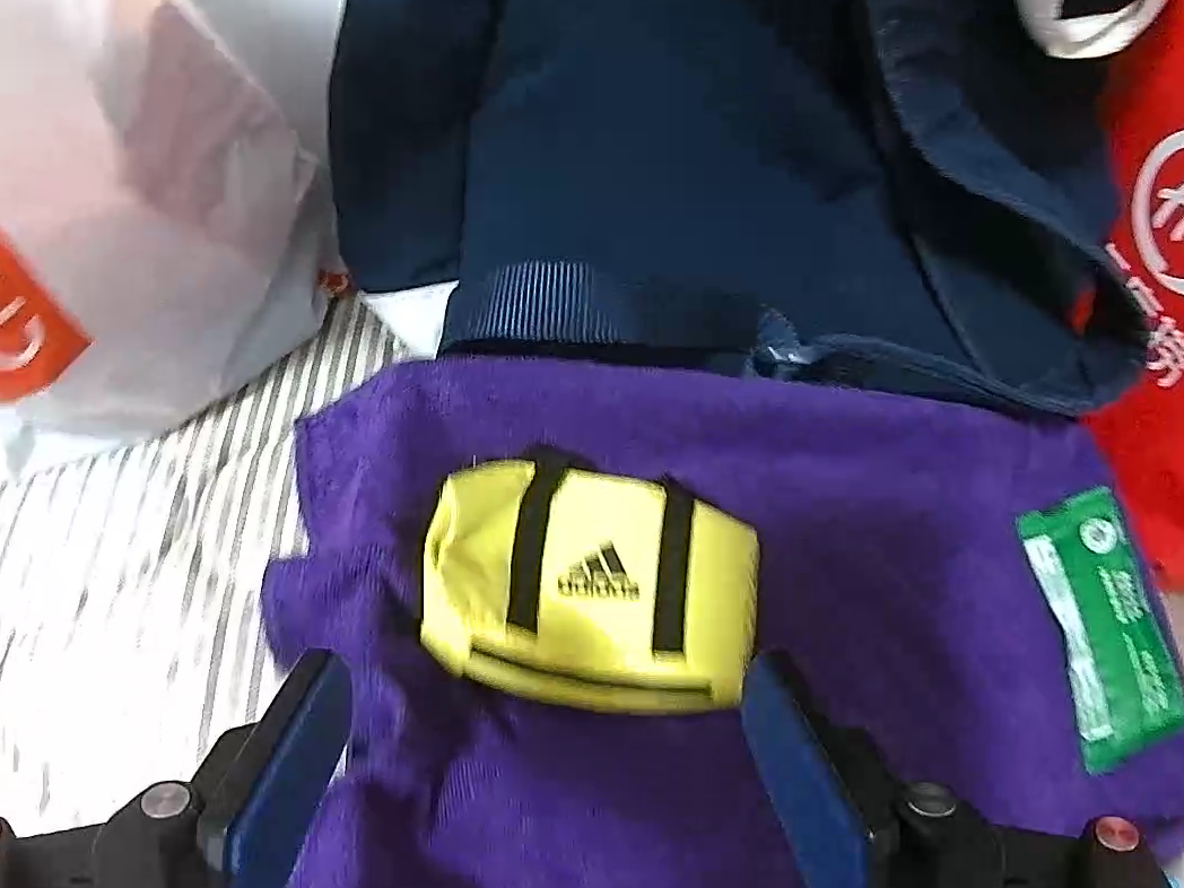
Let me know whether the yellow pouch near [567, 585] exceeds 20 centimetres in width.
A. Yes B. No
B

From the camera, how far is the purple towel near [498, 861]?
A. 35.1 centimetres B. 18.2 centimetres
B

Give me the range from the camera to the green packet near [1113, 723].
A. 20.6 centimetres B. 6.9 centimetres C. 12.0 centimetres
A

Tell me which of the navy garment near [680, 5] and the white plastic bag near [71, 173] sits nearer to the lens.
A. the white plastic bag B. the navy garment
A

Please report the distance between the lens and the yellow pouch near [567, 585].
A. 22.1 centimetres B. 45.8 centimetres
A

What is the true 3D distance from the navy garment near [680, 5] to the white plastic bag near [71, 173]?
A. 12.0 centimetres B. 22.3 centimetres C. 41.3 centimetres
B

